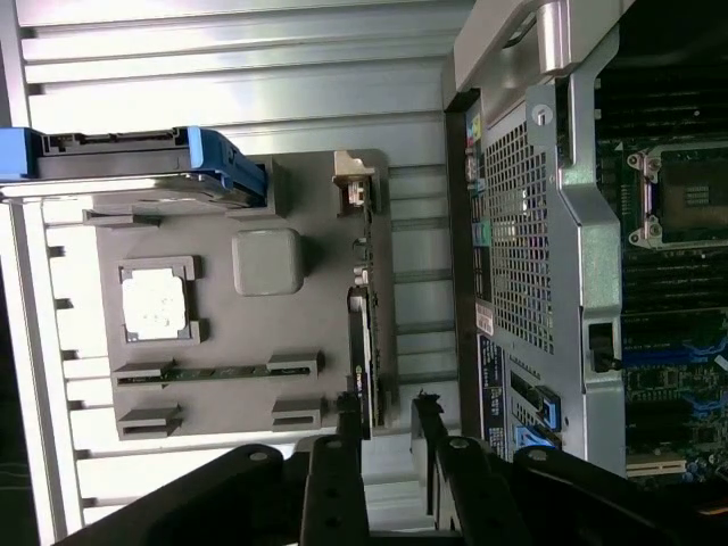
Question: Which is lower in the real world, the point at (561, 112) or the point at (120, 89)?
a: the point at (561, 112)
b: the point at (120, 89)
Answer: b: the point at (120, 89)

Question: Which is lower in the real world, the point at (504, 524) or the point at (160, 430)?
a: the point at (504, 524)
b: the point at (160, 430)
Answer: b: the point at (160, 430)

